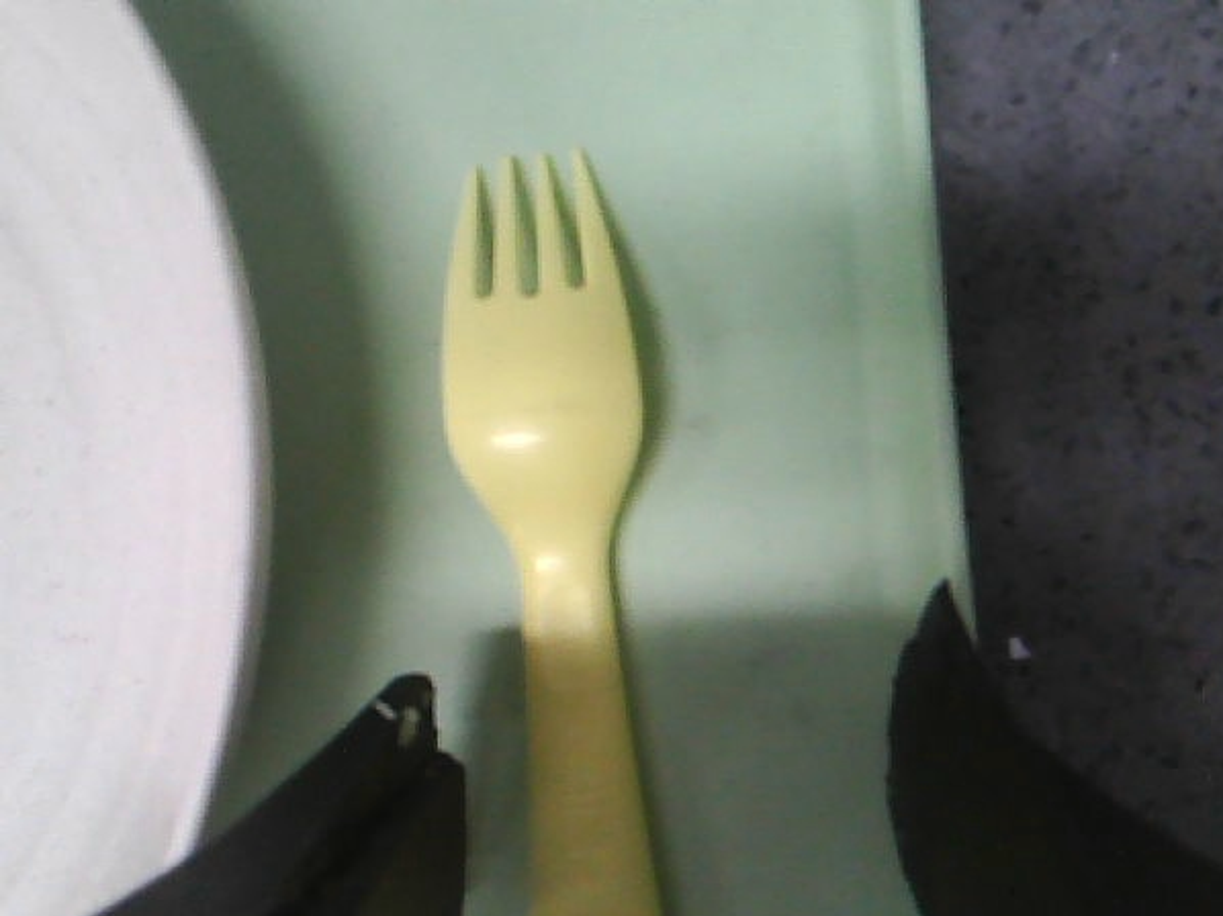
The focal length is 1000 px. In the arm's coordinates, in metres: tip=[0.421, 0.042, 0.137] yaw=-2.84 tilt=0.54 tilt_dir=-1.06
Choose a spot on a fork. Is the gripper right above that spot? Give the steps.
Fork: at (542, 389)
Spot straight below the gripper: (690, 728)
Offset right in the picture ≈ -0.017 m
Offset up in the picture ≈ 0.044 m
Picture right, in the arm's axes = (cos(yaw), sin(yaw)) = (cos(-2.84), sin(-2.84)) = (-0.955, -0.297)
Picture up, in the arm's axes = (-sin(yaw), cos(yaw)) = (0.297, -0.955)
Move = offset right * picture right + offset up * picture up = -0.017 * (-0.955, -0.297) + 0.044 * (0.297, -0.955) = (0.029, -0.037) m
Goal = tip + move = (0.421, 0.042) + (0.029, -0.037) = (0.450, 0.005) m
Distance to move = sqrt(0.029^2 + (-0.037)^2) = 0.047 m
Lined up (within 0.02 m)? 0.047 >= 0.02, so no
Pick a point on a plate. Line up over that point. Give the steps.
Plate: at (129, 379)
Spot straight below the gripper: (690, 728)
Offset right in the picture ≈ -0.078 m
Offset up in the picture ≈ 0.050 m
Picture right, in the arm's axes = (cos(yaw), sin(yaw)) = (cos(-2.84), sin(-2.84)) = (-0.955, -0.297)
Picture up, in the arm's axes = (-sin(yaw), cos(yaw)) = (0.297, -0.955)
Move = offset right * picture right + offset up * picture up = -0.078 * (-0.955, -0.297) + 0.050 * (0.297, -0.955) = (0.089, -0.025) m
Goal = tip + move = (0.421, 0.042) + (0.089, -0.025) = (0.510, 0.017) m
Distance to move = sqrt(0.089^2 + (-0.025)^2) = 0.092 m
Lined up before the move (within 0.02 m)? 0.092 >= 0.02, so no
